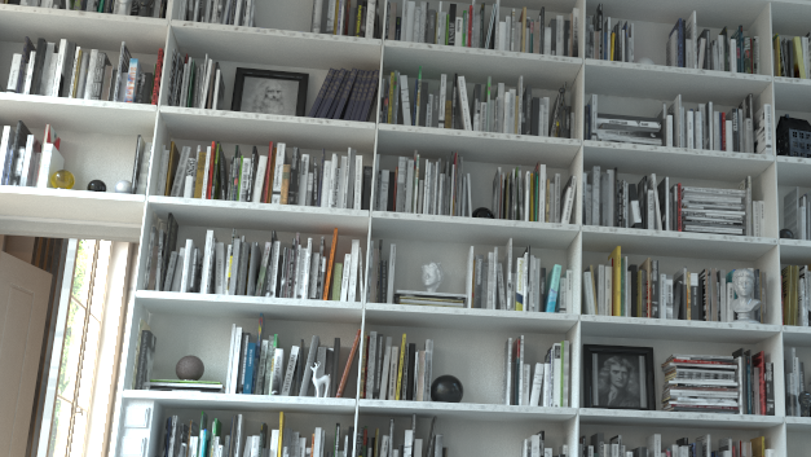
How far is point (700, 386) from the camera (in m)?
4.754
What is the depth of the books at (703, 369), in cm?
478.3
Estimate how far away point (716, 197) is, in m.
5.001
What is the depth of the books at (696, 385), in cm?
476.3
